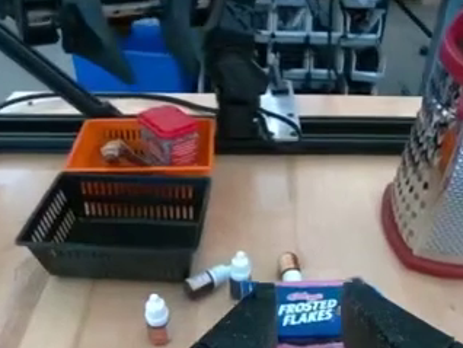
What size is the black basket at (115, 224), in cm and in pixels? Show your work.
True span ≈ 16.5 cm
Edge pixels: (27, 223), (202, 229)
Span in pixels = √((202 - 27)² + (229 - 223)²) = 175 px
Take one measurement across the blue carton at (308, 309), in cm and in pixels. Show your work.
True span ≈ 3.2 cm
Edge pixels: (308, 281), (308, 338)
Span in pixels = 338 - 281 = 57 px
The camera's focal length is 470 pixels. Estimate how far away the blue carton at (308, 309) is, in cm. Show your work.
Depth = focal length × true span / span in pixels = 470 × 3.2 / 57 = 26.4 cm
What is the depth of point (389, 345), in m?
0.074
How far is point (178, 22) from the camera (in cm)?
41.9
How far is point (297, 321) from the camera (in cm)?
24.8
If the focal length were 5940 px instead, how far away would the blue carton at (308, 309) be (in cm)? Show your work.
Depth = focal length × true span / span in pixels = 5940 × 3.2 / 57 = 333.5 cm
